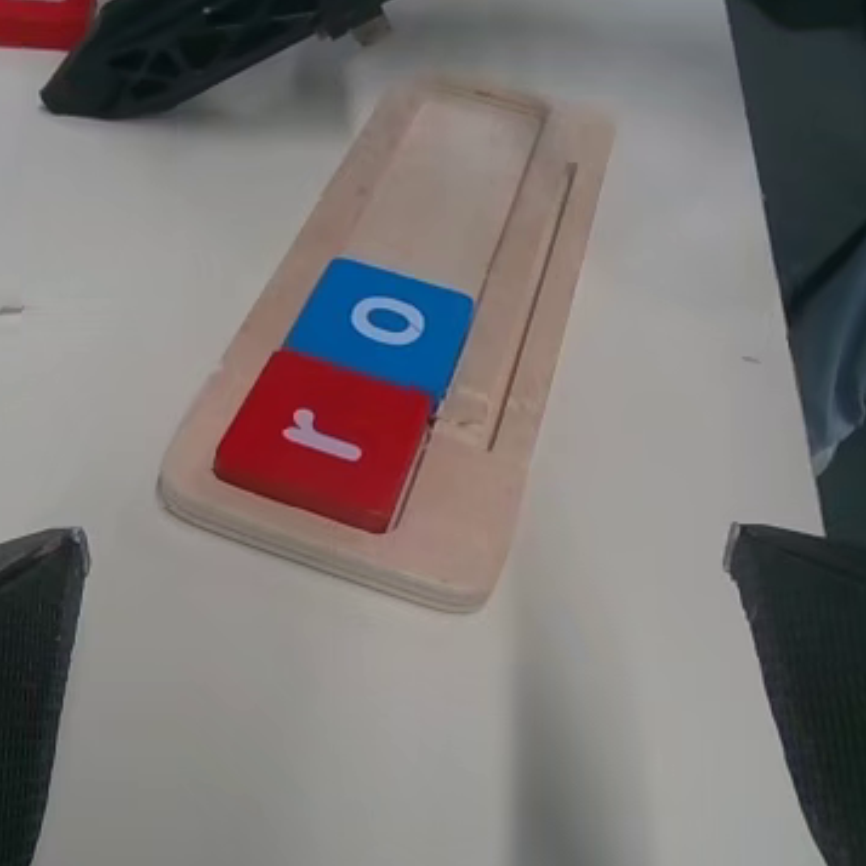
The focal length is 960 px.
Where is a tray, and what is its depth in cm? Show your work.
Location: (491, 372)
Endpoints: (270, 283), (552, 373)
Apparent size = √((552 - 270)² + (373 - 283)²) = 296 px
Physical size ≈ 5.7 cm
Depth = focal length · physical size / apparent size = 960 · 5.7 / 296 = 18.5 cm
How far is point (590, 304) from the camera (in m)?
0.208
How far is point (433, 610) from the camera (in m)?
0.152
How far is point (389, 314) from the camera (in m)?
0.177
